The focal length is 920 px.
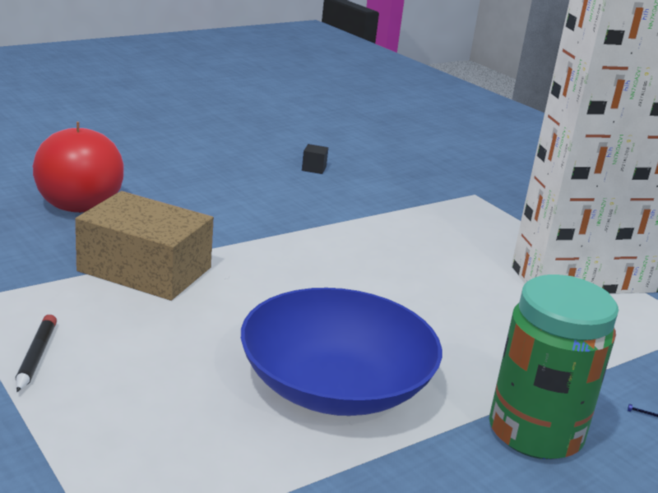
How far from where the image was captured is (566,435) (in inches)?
24.04

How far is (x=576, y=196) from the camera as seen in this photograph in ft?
2.589

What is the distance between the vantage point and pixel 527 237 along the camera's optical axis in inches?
33.16

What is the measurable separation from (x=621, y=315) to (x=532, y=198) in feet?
0.426

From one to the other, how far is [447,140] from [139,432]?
68.5cm

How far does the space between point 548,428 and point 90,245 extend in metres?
0.398

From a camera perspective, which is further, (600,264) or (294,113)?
(294,113)

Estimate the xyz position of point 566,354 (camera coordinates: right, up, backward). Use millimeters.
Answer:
(150, -68, -581)

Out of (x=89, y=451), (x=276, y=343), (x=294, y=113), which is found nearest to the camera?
(x=89, y=451)

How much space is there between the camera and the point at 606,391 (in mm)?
707

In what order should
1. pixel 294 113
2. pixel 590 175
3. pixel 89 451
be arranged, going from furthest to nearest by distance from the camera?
pixel 294 113, pixel 590 175, pixel 89 451

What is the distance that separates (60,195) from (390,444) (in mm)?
409

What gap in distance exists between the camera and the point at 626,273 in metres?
0.841

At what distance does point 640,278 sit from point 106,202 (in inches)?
19.19

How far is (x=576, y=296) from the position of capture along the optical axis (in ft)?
1.972

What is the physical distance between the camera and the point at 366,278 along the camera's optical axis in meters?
0.828

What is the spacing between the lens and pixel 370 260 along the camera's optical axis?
86.0 centimetres

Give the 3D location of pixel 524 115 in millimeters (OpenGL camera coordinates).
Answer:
(277, 186, -1302)

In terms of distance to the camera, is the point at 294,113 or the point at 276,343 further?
the point at 294,113

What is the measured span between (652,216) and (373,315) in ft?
0.929

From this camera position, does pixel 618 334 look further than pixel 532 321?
Yes

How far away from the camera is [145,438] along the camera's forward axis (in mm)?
603

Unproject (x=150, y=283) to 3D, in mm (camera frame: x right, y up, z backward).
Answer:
(-147, -30, -758)
